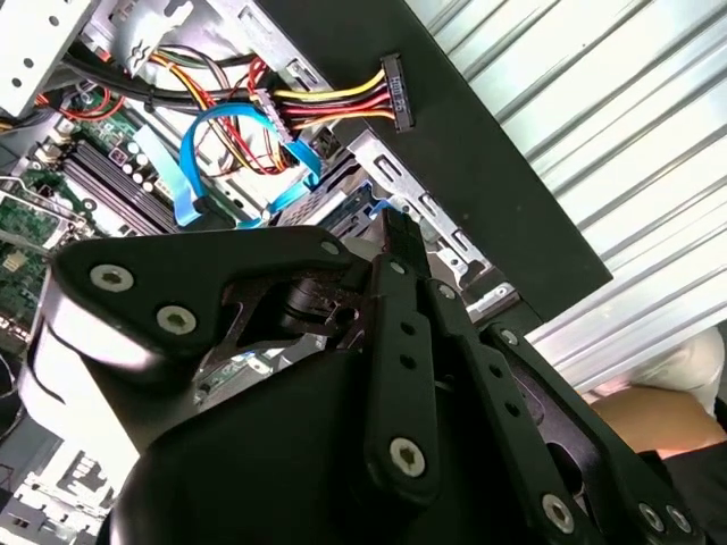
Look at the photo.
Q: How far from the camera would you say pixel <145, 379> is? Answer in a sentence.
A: It's about 0.069 m away.
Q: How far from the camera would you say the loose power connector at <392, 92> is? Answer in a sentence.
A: It's about 0.144 m away.
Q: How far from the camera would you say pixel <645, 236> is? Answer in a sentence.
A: It's about 0.377 m away.
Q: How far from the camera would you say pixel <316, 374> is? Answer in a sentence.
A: It's about 0.082 m away.
